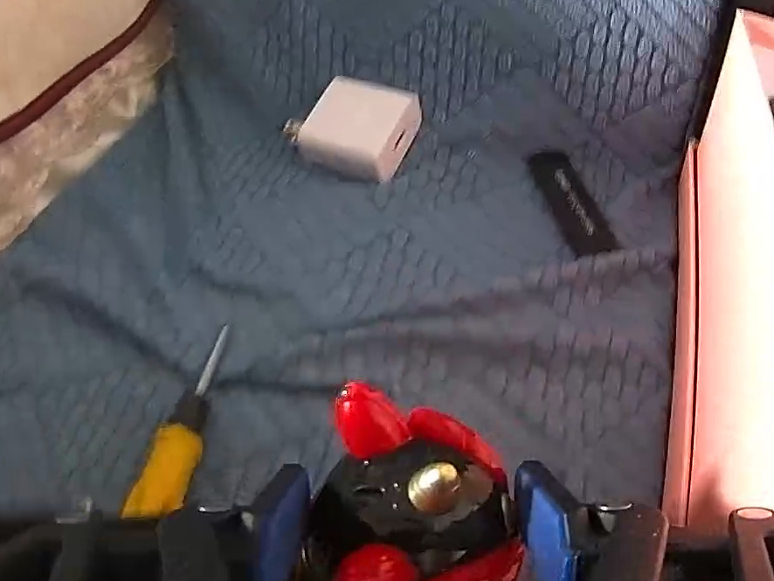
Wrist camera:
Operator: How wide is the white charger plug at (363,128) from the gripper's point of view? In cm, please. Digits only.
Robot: 6.0
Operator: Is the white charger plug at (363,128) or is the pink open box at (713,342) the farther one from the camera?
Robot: white charger plug
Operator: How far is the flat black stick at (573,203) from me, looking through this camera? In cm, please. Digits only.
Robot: 33.8
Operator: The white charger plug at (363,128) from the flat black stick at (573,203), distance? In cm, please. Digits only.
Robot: 12.0
